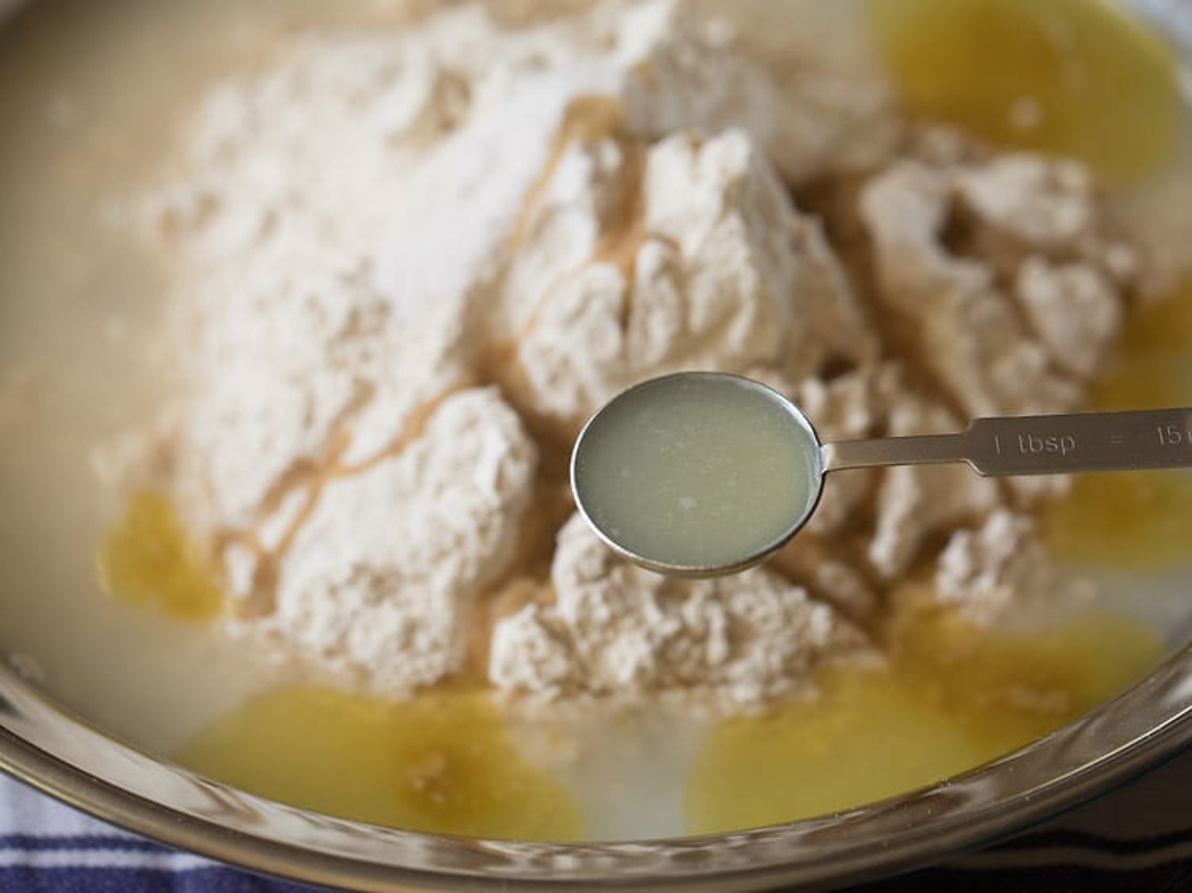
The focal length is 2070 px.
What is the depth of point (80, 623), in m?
0.401
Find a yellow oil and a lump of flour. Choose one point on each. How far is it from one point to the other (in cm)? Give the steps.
Yellow oil: pixel (909, 717), depth ≈ 38.3 cm
Lump of flour: pixel (665, 633), depth ≈ 37.5 cm
Difference in the image plane ≈ 4.8 cm
Depth difference = 38.3 - 37.5 = 0.8 cm
Total distance = sqrt(difference in the image plane^2 + depth difference^2) = sqrt(4.8^2 + 0.8^2) = 4.9 cm
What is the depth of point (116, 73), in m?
0.486
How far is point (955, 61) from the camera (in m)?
0.490
